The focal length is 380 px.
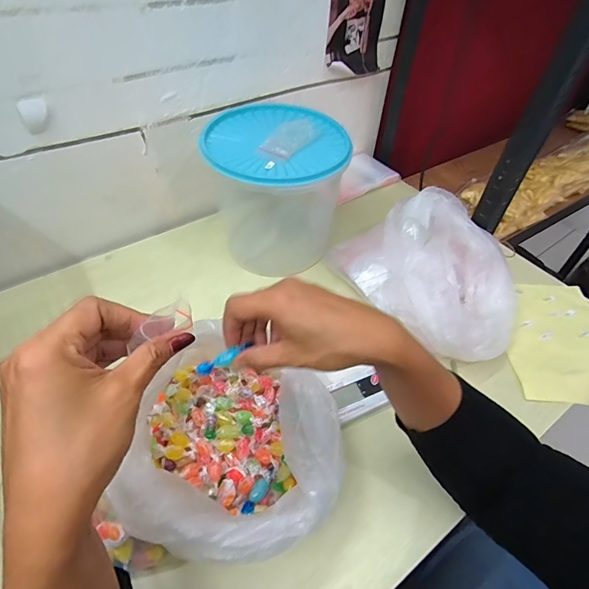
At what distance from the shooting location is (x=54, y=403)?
0.610 ft

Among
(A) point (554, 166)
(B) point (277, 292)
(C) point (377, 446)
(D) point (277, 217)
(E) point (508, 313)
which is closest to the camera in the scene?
(B) point (277, 292)

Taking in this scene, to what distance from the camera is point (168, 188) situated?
636 mm

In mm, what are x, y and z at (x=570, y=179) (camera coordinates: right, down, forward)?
(579, -241, 790)

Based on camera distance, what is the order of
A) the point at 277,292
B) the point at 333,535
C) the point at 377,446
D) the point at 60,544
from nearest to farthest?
the point at 60,544 < the point at 277,292 < the point at 333,535 < the point at 377,446

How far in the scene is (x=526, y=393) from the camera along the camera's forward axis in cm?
48.7

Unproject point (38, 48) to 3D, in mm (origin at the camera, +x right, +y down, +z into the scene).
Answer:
(-292, -281, 430)

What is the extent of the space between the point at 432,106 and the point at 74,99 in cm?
58.4

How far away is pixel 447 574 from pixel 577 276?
1.363m

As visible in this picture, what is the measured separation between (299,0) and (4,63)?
396 millimetres

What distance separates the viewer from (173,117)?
1.851ft

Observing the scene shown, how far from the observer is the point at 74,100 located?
0.484m

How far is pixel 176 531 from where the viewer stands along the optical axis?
293mm

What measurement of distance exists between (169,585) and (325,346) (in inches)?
11.05

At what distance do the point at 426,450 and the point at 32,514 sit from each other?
318mm

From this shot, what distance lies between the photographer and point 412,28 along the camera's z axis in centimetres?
65.4

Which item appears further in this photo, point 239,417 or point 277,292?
point 239,417

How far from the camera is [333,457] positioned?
36.1cm

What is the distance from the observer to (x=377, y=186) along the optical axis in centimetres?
75.0

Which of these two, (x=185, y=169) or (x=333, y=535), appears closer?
(x=333, y=535)

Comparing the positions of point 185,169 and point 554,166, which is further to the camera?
point 554,166

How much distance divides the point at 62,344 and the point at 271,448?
0.915 feet

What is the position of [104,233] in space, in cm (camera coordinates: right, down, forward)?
(-31.7, -10.1, 62.8)
